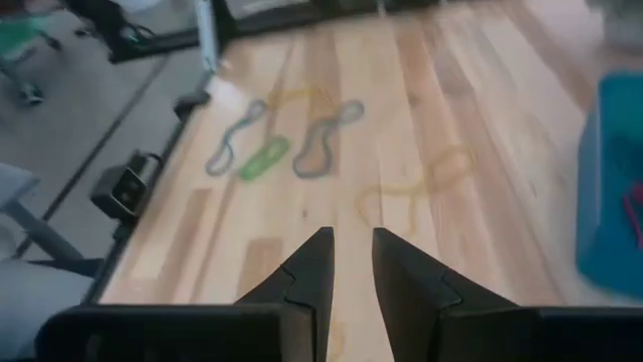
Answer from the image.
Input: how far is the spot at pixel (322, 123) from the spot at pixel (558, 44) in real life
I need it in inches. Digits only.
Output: 13.2
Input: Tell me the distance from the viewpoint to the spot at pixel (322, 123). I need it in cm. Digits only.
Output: 42.5
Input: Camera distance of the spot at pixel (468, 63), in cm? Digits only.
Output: 44.6
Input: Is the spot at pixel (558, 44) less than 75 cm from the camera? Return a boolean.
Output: True
